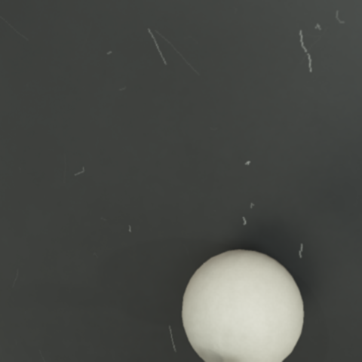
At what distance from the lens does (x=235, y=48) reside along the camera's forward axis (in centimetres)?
16.0

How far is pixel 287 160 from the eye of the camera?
0.16m

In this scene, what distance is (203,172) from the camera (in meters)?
0.18

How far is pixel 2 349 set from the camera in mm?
290

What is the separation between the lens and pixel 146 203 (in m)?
0.20

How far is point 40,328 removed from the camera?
26.5cm

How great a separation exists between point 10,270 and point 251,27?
189 millimetres

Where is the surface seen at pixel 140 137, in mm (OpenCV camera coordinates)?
(-16, -18, 191)

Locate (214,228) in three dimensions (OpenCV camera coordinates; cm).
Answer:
(1.4, 1.9, 18.6)

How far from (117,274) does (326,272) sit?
0.328 ft

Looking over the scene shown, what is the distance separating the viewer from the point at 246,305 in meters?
0.14

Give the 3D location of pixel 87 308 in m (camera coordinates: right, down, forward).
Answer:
(-0.048, 0.065, 0.240)

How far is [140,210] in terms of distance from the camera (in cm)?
20.3

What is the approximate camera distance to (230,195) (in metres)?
0.18

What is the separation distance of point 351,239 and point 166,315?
0.312 feet
